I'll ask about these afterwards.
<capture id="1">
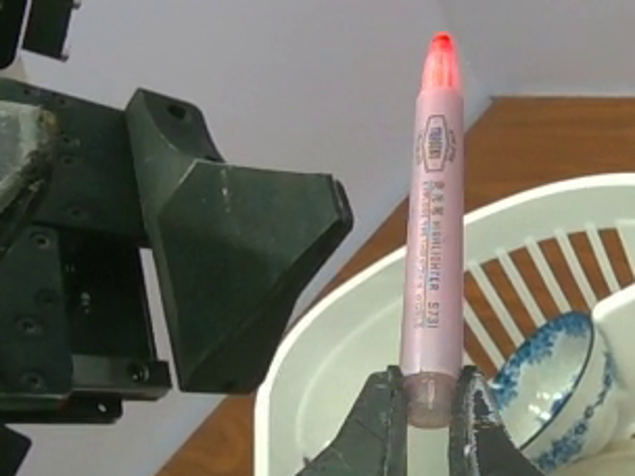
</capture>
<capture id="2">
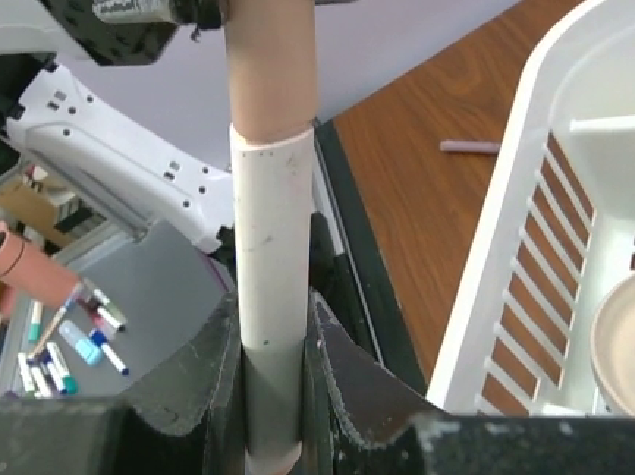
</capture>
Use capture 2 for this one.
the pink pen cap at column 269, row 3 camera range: 3 inches.
